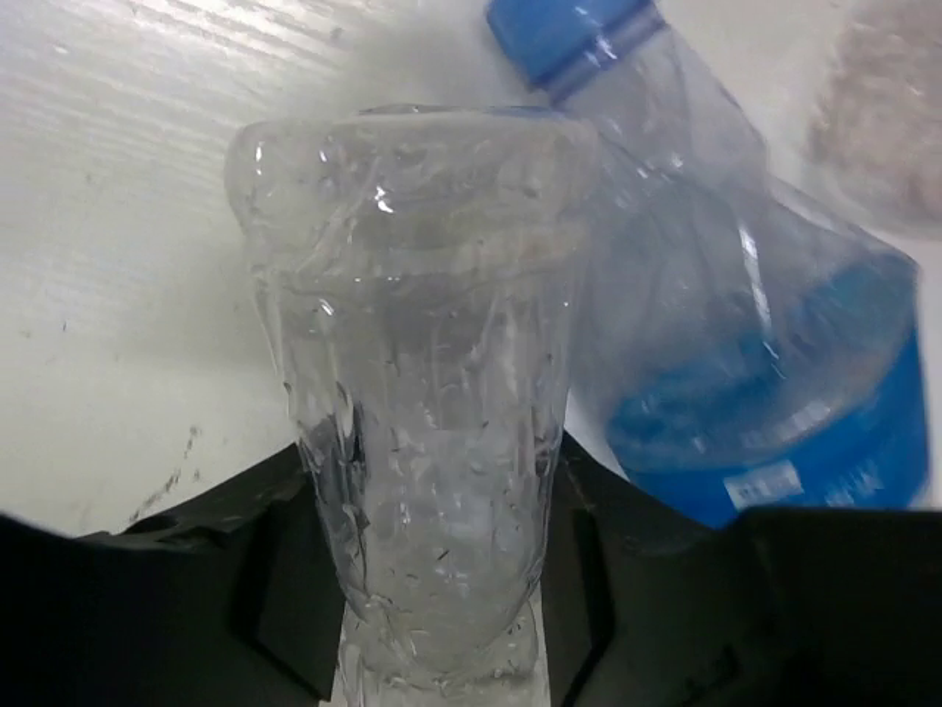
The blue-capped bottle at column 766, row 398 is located 3 inches from the end effector's fingertips.
